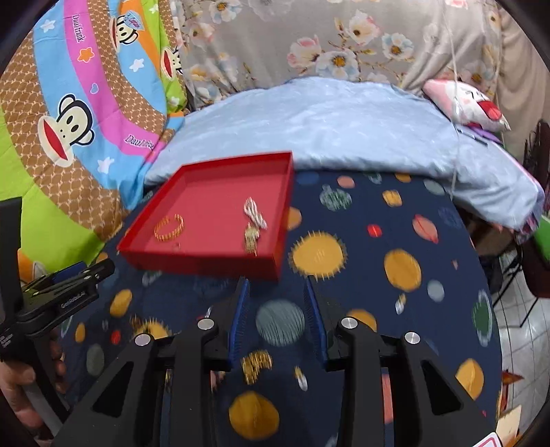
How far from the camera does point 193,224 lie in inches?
13.29

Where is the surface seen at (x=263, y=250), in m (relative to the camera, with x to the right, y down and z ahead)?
(-0.016, 0.025, 0.274)

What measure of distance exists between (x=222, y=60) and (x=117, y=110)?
64.9 centimetres

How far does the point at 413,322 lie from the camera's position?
174 mm

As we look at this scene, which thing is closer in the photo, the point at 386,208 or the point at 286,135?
the point at 386,208

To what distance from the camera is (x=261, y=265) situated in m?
0.217

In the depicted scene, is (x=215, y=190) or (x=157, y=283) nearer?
(x=157, y=283)

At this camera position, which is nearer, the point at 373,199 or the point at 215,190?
the point at 373,199

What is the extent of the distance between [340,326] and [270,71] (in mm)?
1183

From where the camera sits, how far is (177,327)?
211mm

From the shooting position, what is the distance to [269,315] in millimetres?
210

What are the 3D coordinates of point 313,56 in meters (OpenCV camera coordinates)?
(0.182, -0.860, 0.773)

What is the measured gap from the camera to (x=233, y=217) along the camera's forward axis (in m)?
0.333

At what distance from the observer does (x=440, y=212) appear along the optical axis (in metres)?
0.277

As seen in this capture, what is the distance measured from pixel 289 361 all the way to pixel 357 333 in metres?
0.135

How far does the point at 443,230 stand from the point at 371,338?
28.7 cm

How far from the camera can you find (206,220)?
339 mm
